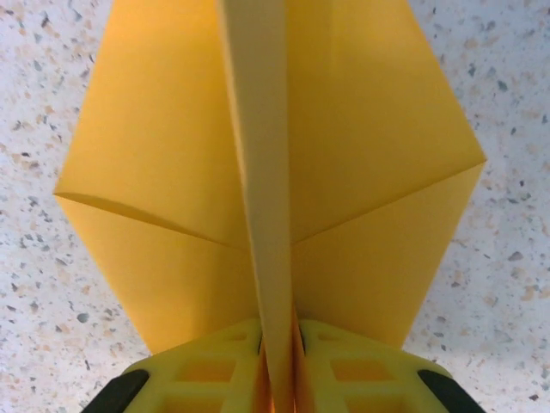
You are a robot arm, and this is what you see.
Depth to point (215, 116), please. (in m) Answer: About 0.083 metres
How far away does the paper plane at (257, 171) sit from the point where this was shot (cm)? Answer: About 5.4 centimetres
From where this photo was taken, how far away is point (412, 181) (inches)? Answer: About 3.2 inches
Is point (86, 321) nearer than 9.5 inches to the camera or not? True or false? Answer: True
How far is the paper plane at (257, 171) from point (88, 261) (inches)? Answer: About 2.9 inches
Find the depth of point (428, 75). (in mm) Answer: About 80 millimetres
